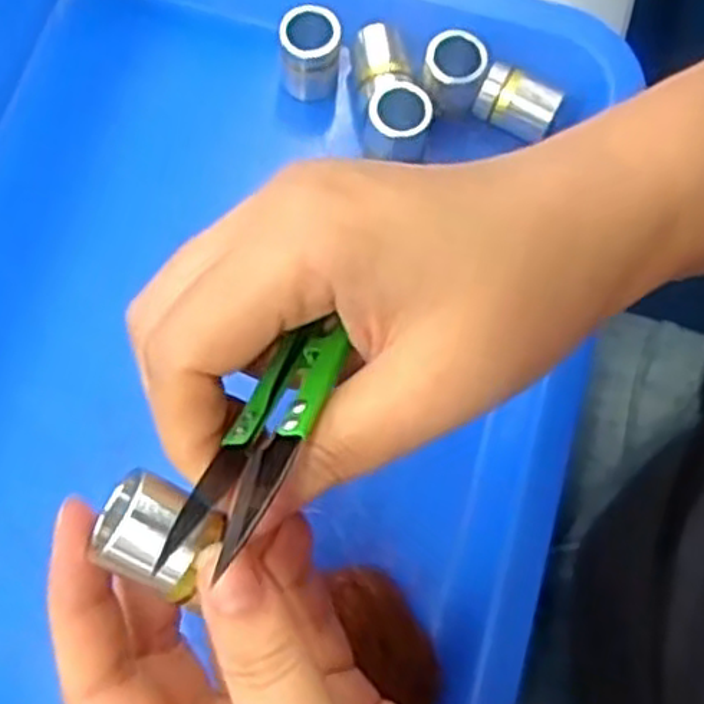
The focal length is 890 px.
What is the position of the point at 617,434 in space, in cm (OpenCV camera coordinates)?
(14.4, 4.5, 49.4)

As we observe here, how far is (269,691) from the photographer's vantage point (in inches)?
7.14

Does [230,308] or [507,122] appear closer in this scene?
[230,308]

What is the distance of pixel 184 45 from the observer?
1.182ft

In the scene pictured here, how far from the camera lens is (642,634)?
1.150 feet

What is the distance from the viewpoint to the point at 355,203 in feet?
0.59

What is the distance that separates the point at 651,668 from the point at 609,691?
0.109 feet

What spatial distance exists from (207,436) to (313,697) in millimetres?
57

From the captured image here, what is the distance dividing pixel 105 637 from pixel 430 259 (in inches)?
4.38

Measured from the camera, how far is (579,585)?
0.40 metres

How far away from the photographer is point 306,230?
0.583 ft

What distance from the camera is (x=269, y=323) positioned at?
0.18 metres

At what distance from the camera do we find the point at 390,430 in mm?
191

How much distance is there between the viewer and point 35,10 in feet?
1.13

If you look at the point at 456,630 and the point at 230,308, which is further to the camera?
the point at 456,630

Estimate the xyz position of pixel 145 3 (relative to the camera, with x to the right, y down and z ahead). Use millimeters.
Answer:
(-84, -142, 358)

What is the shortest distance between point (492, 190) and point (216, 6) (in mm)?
210

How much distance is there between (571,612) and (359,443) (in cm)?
24.9

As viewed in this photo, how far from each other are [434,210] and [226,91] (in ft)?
0.67

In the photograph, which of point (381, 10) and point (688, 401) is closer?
point (381, 10)

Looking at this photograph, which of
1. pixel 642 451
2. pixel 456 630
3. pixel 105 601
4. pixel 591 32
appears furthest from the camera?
pixel 642 451

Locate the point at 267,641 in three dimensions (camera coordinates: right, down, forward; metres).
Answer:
(-0.017, 0.060, 0.184)

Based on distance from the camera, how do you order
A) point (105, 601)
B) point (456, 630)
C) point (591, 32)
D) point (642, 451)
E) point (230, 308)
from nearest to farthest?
point (230, 308) < point (105, 601) < point (456, 630) < point (591, 32) < point (642, 451)
